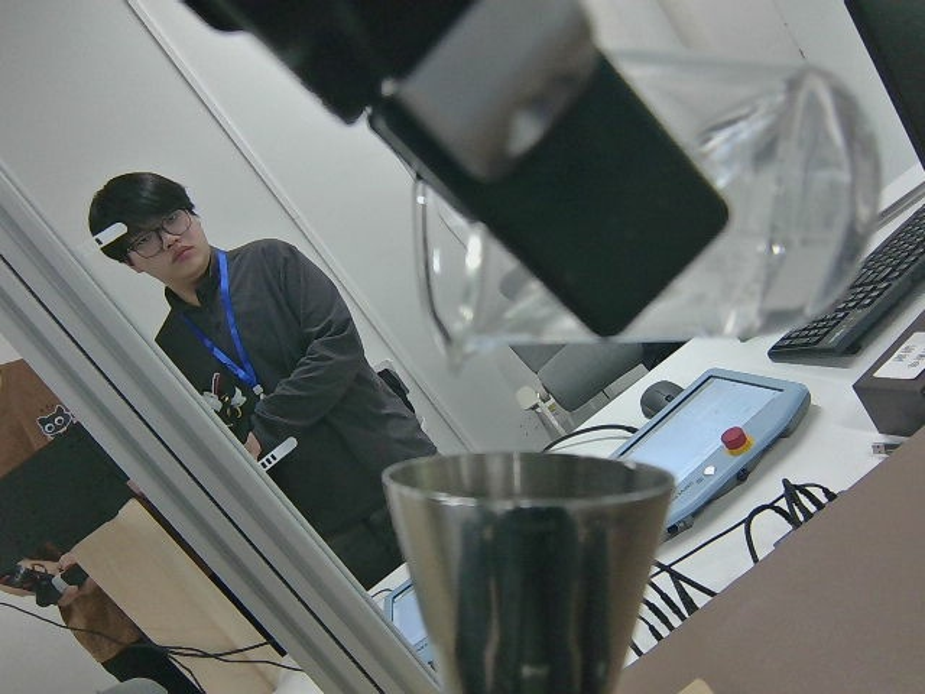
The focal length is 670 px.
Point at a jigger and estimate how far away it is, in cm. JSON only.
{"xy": [528, 548], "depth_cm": 19.8}
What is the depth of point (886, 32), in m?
0.522
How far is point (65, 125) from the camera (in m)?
2.127
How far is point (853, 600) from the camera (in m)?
0.468
